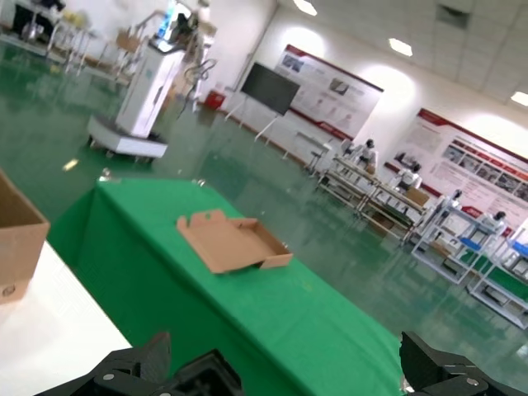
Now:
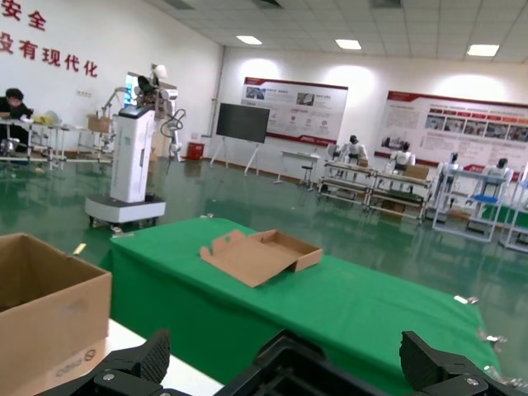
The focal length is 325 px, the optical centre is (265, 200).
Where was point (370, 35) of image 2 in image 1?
[425, 46]
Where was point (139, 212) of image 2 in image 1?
[138, 147]
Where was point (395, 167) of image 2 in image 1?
[399, 184]
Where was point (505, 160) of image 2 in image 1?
[503, 214]
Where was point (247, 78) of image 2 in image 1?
[289, 45]
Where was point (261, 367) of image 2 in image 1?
[180, 381]
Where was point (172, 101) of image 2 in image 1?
[205, 50]
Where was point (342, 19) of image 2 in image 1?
[404, 20]
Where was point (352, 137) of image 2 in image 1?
[369, 140]
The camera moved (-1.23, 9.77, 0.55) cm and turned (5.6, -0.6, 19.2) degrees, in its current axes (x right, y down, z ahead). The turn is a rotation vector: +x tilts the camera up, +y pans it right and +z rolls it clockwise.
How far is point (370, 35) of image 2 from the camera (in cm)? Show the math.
Same point in image 1: (425, 46)
Lens distortion: small
Without the rotation = (425, 46) rotated by (-5.6, 0.6, -19.2) degrees = (370, 40)
Disparity in y = 40 - 35 = 5 px, too small to triangulate
Estimated depth ≈ 712.1 cm
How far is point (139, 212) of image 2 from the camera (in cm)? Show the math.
Same point in image 1: (138, 147)
Lens distortion: small
Without the rotation = (138, 147) rotated by (-5.6, 0.6, -19.2) degrees = (137, 222)
Disparity in y = 222 - 212 = 10 px
Pixels from centre = 222 - 200 = 22 px
Depth = (focal length × move down - pixels from centre × move ahead) / disparity = (325 × 9.77 - 22 × 0.55) / 10 = (3175.25 - 12.1) / 10 = 3163.15 / 10 = 316.3 cm
